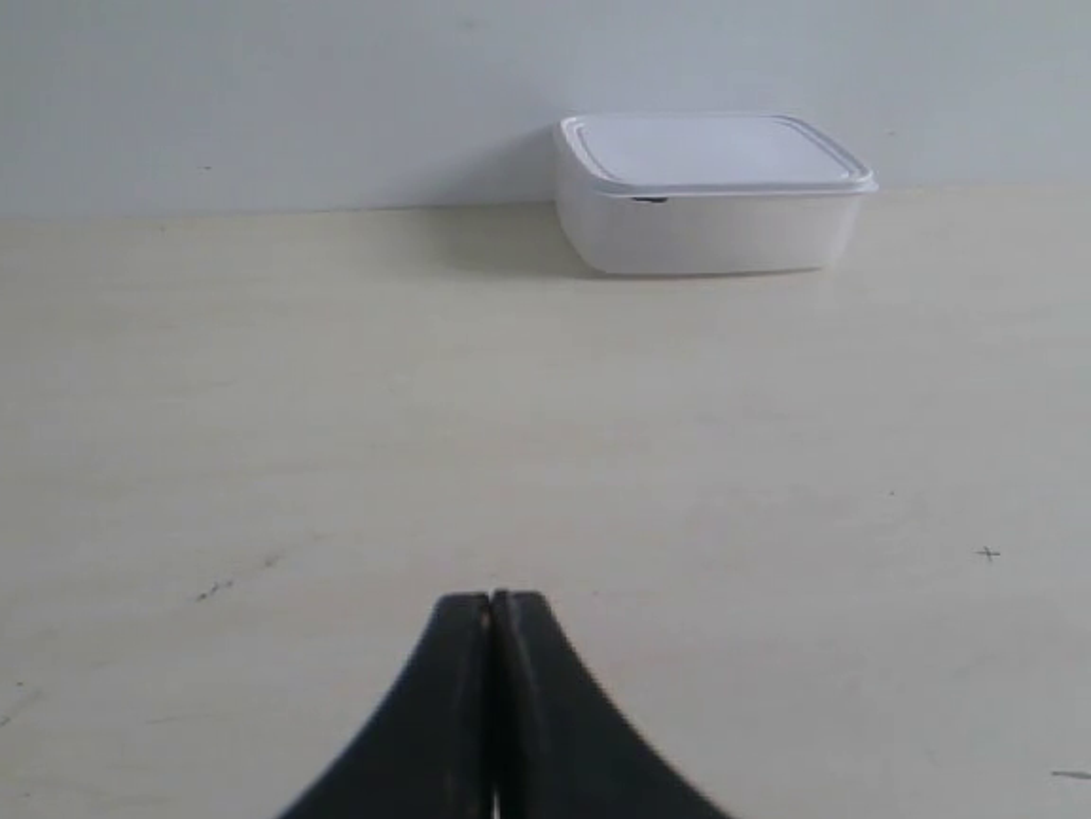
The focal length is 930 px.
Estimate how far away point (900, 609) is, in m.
0.36
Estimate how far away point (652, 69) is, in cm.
63.4
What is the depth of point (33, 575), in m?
0.36
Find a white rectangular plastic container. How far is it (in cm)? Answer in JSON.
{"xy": [663, 194], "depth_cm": 54.7}
